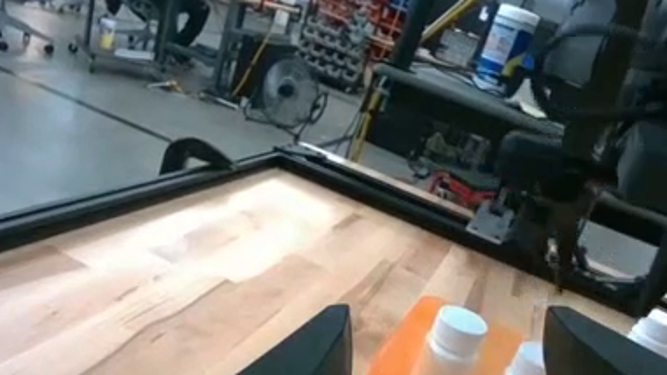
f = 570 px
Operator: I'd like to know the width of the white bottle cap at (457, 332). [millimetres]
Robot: 35 mm
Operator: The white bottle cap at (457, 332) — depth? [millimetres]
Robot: Around 387 mm.
